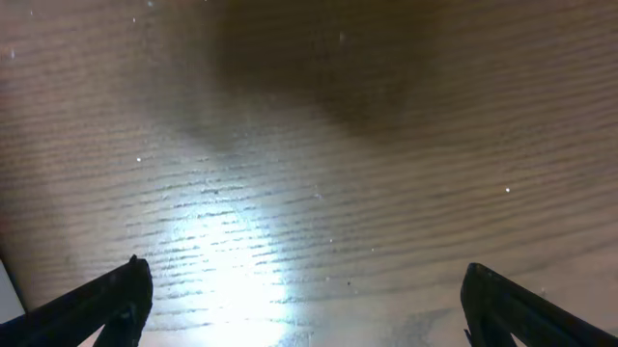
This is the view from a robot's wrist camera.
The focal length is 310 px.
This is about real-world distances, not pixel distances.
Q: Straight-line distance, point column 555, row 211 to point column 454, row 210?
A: 5.6 cm.
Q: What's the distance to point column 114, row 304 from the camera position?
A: 7.8 cm.
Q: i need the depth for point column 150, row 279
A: 9.7 cm.
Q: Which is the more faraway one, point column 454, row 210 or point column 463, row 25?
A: Point column 454, row 210.
